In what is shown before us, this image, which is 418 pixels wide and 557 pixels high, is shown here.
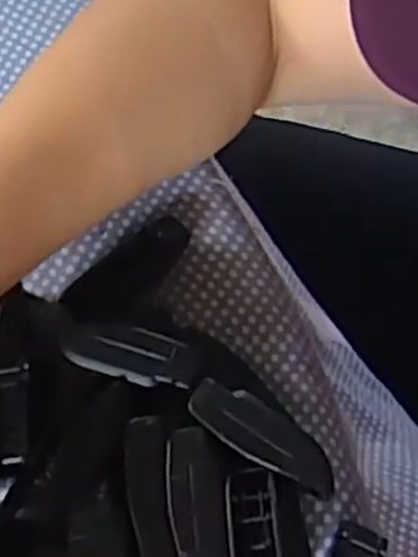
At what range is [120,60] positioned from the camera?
282 millimetres

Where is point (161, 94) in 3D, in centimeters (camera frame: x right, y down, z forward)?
(-1.7, -6.6, 28.2)

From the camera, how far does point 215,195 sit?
33.7 cm

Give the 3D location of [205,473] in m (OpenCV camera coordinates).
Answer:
(-0.001, 0.063, 0.266)

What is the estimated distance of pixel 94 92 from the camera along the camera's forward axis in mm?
273

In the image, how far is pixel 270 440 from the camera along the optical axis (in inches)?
10.54

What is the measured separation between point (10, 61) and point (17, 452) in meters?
0.18

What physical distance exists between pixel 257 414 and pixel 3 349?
9.4cm

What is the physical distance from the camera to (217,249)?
327 mm

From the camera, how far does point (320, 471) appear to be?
0.864 ft

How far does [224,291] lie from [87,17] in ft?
0.38

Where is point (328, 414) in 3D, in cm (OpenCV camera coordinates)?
(4.6, 5.2, 30.7)

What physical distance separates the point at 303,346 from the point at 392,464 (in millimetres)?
128

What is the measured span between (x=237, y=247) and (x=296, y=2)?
10.1 centimetres

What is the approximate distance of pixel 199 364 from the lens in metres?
0.28

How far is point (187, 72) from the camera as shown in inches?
11.36

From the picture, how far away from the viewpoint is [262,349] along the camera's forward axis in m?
0.31
